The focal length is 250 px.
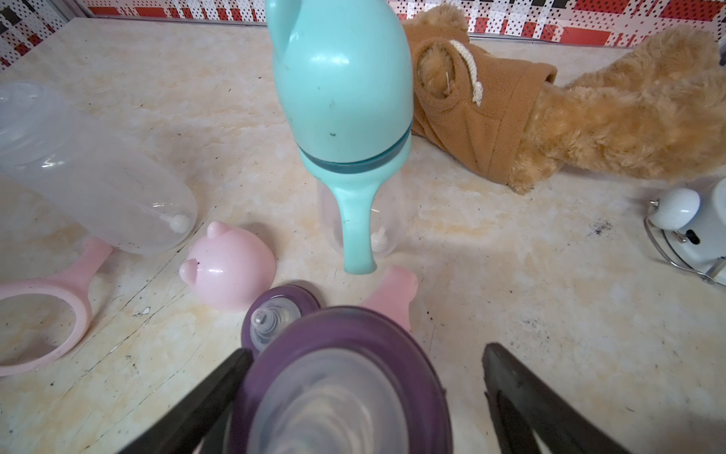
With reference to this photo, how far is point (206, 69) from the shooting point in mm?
413

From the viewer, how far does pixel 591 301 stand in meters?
0.220

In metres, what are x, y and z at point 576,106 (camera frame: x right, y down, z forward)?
(0.161, -0.083, 0.193)

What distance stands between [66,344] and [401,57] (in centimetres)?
32.9

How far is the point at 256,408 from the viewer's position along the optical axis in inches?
3.03

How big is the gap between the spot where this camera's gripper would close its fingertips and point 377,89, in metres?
0.104

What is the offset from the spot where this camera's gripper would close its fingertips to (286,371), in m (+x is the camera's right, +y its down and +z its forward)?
(-0.026, -0.007, -0.016)

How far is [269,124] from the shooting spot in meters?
0.347

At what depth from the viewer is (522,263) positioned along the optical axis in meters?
0.238

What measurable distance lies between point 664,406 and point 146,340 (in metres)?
0.413

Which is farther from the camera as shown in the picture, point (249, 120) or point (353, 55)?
point (249, 120)

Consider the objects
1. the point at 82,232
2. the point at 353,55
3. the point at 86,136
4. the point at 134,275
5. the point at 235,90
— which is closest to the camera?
the point at 353,55

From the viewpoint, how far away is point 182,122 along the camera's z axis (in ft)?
1.169

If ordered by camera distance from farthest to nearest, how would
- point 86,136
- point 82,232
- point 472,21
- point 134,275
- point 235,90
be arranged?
point 472,21 > point 235,90 > point 82,232 > point 134,275 > point 86,136

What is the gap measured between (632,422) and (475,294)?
0.126 meters

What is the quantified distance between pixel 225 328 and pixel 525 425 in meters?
0.229

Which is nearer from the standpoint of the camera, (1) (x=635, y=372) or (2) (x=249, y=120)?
(1) (x=635, y=372)

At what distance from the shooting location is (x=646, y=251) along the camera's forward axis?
0.783 ft

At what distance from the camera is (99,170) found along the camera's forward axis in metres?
0.186

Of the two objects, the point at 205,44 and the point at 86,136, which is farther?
the point at 205,44

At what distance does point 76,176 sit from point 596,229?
436 millimetres

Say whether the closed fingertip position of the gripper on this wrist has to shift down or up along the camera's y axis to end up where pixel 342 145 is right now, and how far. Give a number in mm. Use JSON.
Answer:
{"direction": "up", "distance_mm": 85}

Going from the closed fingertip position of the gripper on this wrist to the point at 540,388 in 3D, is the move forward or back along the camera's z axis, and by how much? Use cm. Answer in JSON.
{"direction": "back", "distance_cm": 2.4}

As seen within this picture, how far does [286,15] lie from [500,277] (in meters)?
0.239

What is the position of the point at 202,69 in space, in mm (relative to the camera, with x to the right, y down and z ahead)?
(-267, -235, 415)

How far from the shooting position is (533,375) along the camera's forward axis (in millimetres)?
77

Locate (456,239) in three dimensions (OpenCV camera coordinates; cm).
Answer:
(9.1, 1.5, 25.3)
